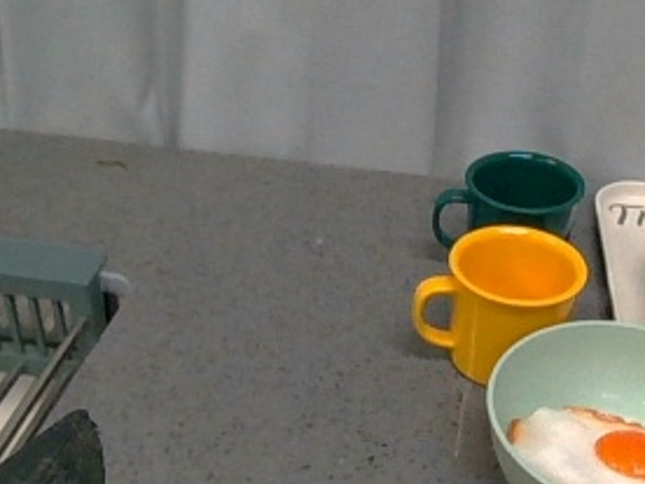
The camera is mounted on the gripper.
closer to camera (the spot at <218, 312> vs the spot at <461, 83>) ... the spot at <218, 312>
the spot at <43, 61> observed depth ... 29.9 in
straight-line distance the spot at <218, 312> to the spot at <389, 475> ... 6.9 in
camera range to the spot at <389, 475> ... 18.3 in
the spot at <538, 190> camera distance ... 24.1 in
